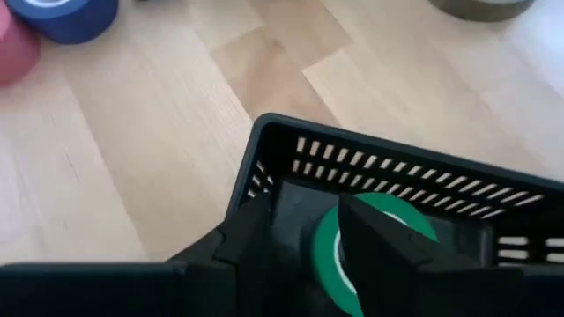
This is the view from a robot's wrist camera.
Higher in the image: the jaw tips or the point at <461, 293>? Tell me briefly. The jaw tips are higher in the image.
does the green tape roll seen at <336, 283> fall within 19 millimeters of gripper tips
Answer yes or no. No.
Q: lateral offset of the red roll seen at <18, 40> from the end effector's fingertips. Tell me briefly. Probably 180 millimeters left.
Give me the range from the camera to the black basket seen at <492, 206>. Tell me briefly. It's 143 millimeters away.
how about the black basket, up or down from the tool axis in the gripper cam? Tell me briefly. It's down.
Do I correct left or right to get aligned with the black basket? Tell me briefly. Right, I think.
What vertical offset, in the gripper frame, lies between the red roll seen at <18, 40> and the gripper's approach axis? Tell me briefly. It's 63 millimeters up.
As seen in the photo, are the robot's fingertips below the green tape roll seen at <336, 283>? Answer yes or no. No.
